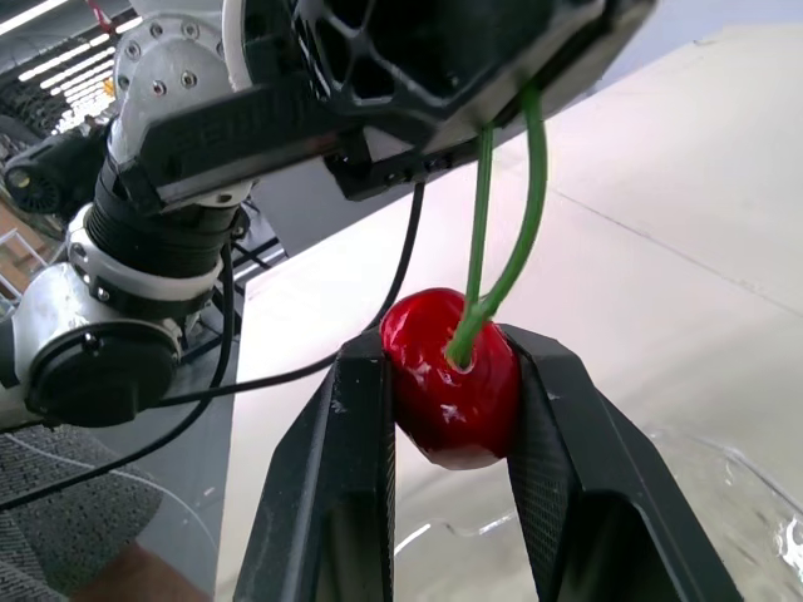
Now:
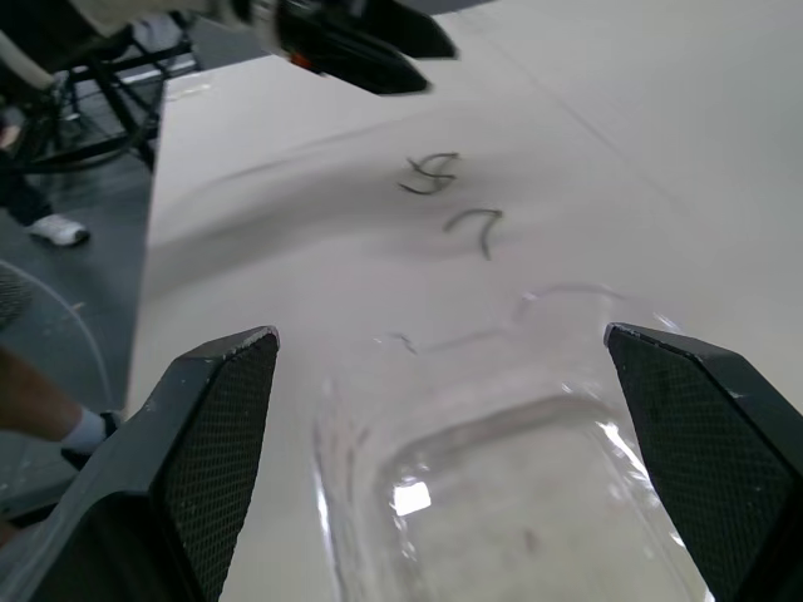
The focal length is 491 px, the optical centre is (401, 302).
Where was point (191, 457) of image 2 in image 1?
on the gripper
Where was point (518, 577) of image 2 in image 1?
out of view
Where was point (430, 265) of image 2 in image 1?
hidden
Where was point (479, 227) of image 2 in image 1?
hidden
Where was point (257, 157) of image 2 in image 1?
[320, 337]
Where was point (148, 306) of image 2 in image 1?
[231, 510]
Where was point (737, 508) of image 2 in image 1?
on the gripper
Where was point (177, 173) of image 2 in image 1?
[254, 368]
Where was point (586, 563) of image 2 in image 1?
out of view
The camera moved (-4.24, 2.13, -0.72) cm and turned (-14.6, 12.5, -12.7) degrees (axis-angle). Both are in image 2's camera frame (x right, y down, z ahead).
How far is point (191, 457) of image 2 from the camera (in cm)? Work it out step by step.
In image 1: it moves with the camera, so can't triangulate
Estimated depth ≈ 6.3 cm
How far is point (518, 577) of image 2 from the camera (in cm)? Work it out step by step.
In image 1: out of view, so can't triangulate
Estimated depth ≈ 20.8 cm
